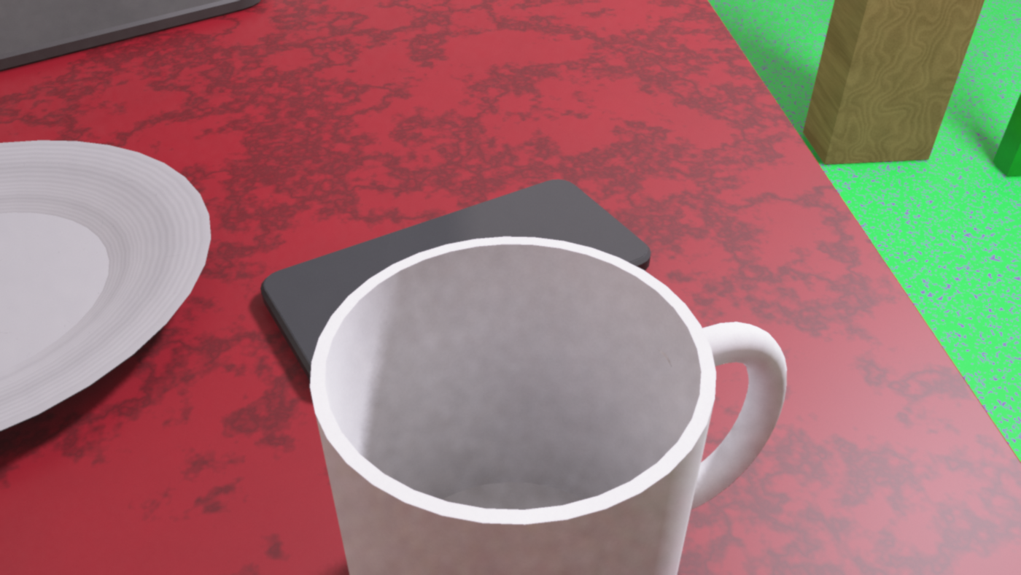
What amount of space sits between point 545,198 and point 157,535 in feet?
0.700

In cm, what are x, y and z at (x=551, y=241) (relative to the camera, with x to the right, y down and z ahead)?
(1.0, -1.2, 21.9)

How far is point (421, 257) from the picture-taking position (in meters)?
0.214

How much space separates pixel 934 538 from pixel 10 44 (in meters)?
0.546

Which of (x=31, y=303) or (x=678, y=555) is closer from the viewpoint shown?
(x=678, y=555)

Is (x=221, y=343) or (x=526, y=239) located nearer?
(x=526, y=239)

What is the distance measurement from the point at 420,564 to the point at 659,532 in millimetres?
48

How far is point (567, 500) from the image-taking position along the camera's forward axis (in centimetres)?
27.3

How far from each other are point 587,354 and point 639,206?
0.603 ft

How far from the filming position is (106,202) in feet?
1.288

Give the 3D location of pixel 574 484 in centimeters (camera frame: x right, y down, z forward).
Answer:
(2.0, 6.1, 27.2)

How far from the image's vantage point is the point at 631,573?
0.582 ft

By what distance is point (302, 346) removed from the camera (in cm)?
32.1

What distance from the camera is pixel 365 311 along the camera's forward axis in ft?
0.674

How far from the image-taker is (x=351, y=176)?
427mm

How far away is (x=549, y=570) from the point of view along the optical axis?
0.541 feet

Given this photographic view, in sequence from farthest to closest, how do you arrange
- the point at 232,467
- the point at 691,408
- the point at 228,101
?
the point at 228,101
the point at 232,467
the point at 691,408

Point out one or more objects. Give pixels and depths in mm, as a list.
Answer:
- mug (528, 413): 258 mm
